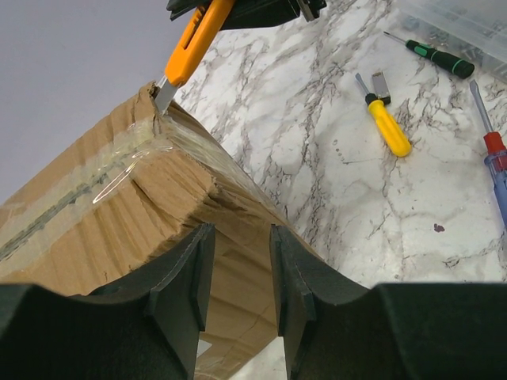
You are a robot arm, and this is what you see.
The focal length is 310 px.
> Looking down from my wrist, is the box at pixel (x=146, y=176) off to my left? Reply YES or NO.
YES.
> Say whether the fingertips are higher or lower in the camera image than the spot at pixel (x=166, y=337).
Higher.
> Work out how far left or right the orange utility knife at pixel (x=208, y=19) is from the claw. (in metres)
Left: 0.026 m.
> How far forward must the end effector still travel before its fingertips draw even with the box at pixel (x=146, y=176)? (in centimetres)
3.6 cm.
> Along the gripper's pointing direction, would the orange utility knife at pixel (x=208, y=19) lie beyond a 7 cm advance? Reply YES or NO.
YES.
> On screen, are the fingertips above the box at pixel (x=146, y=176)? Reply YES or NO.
NO.
